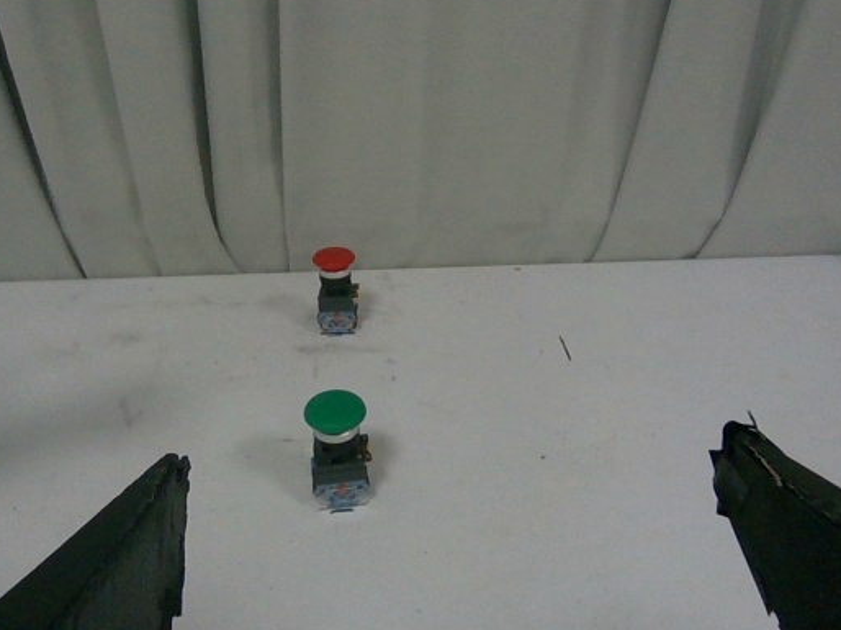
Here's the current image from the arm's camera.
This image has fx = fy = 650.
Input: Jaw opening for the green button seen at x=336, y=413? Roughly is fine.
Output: 36 mm
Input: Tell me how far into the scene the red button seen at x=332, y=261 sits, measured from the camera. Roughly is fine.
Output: 576 mm
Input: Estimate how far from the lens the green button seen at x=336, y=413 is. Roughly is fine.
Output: 392 mm
